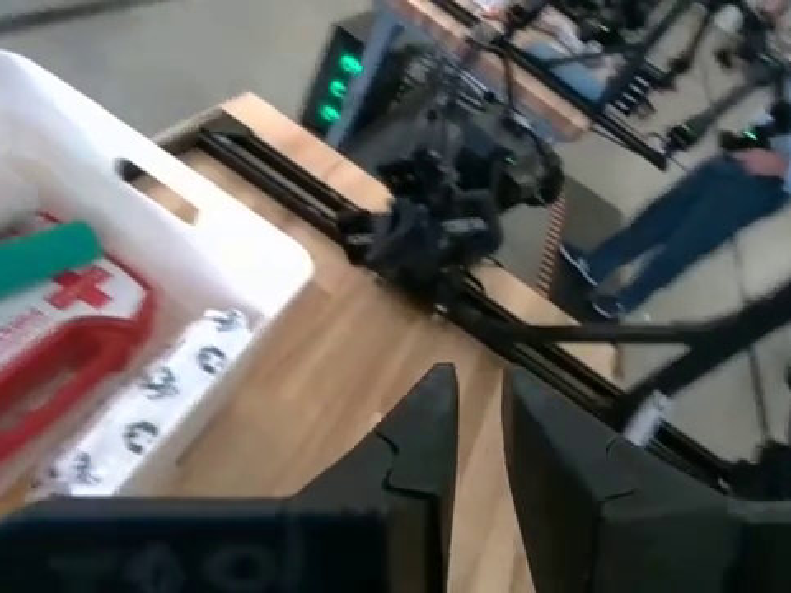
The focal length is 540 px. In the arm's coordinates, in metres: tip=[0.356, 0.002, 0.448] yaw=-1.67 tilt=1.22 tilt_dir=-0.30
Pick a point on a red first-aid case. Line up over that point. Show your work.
Red first-aid case: at (10, 363)
Spot straight below the gripper: below the picture
Offset right in the picture ≈ -0.191 m
Offset up in the picture ≈ 0.193 m
Picture right, in the arm's axes = (cos(yaw), sin(yaw)) = (cos(-1.67), sin(-1.67)) = (-0.099, -0.995)
Picture up, in the arm's axes = (-sin(yaw), cos(yaw)) = (0.995, -0.099)
Move = offset right × picture right + offset up × picture up = -0.191 × (-0.099, -0.995) + 0.193 × (0.995, -0.099) = (0.211, 0.171) m
New position = tip + move = (0.356, 0.002) + (0.211, 0.171) = (0.567, 0.173) m
Distance to move = √(0.211² + 0.171²) = 0.272 m
Lined up before the move (within 0.02 m)? 0.272 ≥ 0.02, so no
